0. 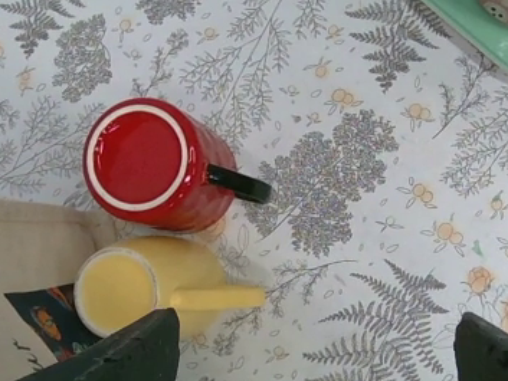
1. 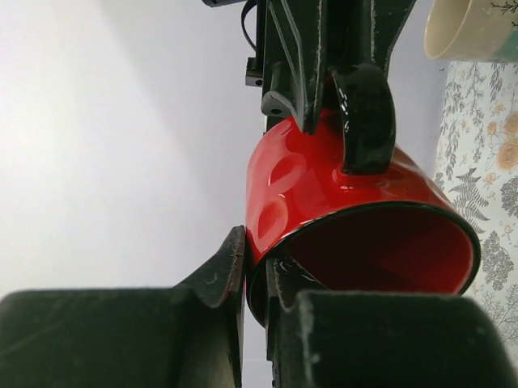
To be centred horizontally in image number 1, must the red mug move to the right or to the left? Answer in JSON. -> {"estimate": "left"}
